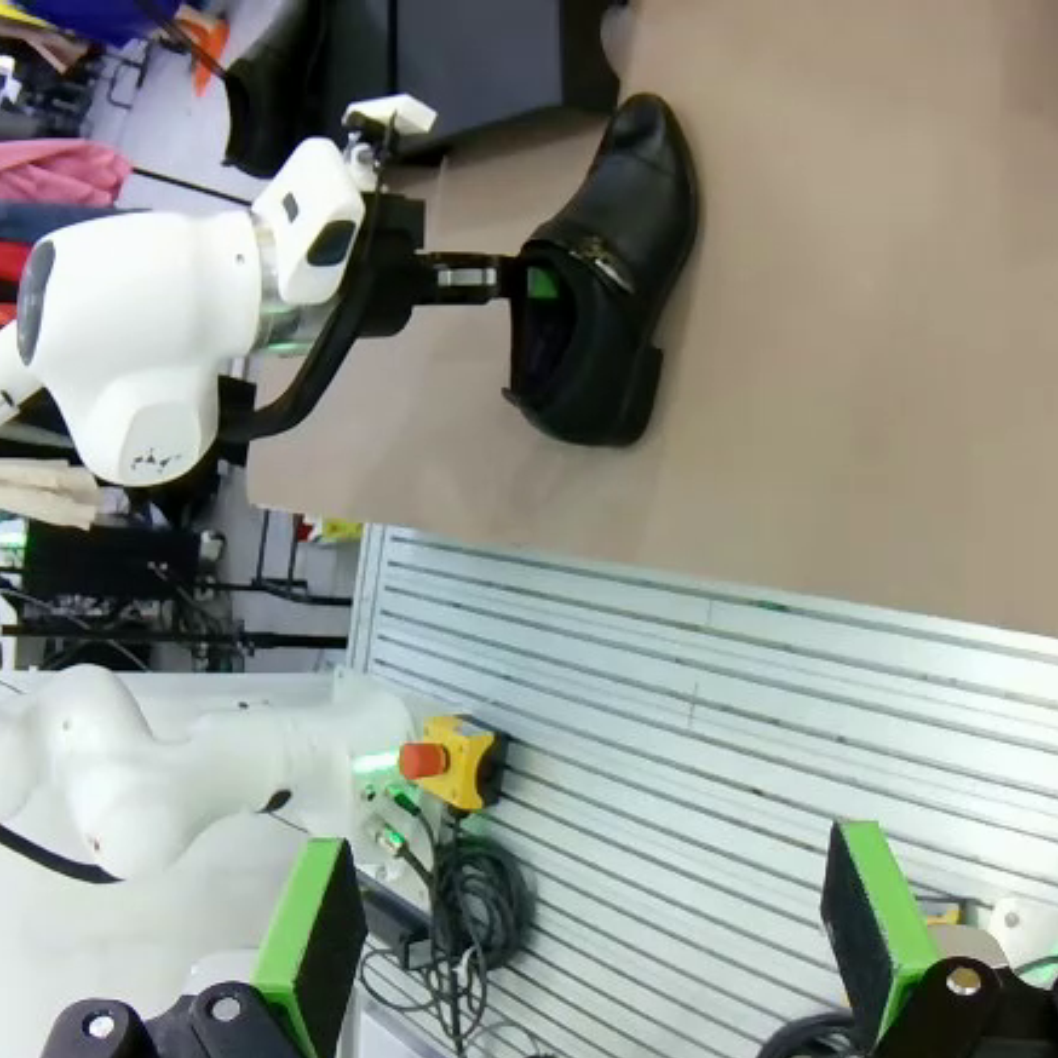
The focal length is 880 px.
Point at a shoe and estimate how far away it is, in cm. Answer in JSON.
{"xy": [604, 265], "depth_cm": 55.2}
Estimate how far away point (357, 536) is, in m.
2.204
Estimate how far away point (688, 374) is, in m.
0.594
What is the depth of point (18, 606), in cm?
261.7
